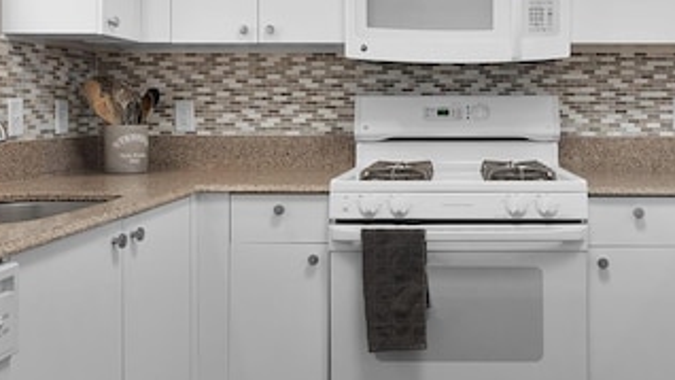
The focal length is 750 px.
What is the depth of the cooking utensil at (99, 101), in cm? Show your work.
Edge pixels: (92, 77), (109, 125)
True size ~ 18.3 cm
Apparent size = sqrt((109 - 92)**2 + (125 - 77)**2) = 51 px
Distance from the camera = focal length * true size / apparent size = 750 * 18.3 / 51 = 269.1 cm
